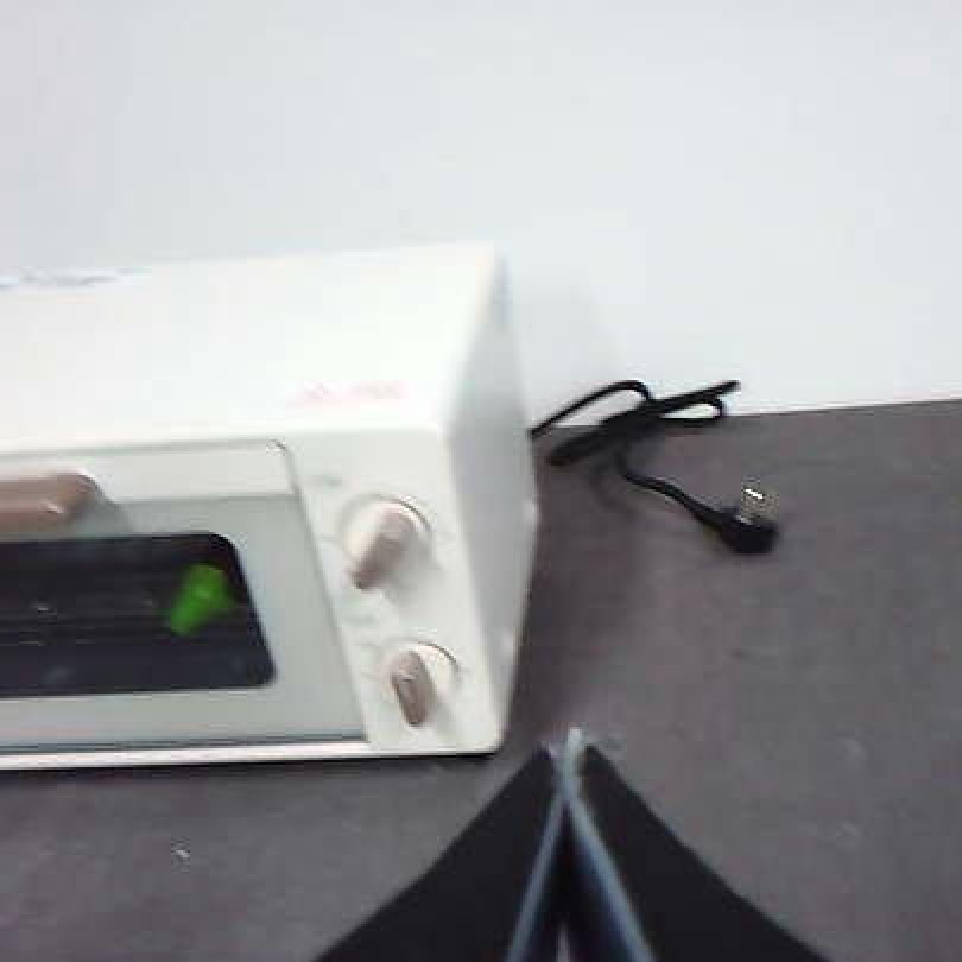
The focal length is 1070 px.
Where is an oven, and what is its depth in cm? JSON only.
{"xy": [148, 511], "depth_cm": 43.5}
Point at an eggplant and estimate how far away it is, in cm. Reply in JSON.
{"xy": [203, 599], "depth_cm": 47.8}
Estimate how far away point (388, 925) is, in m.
0.087
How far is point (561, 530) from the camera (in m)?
0.701
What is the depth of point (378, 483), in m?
0.418
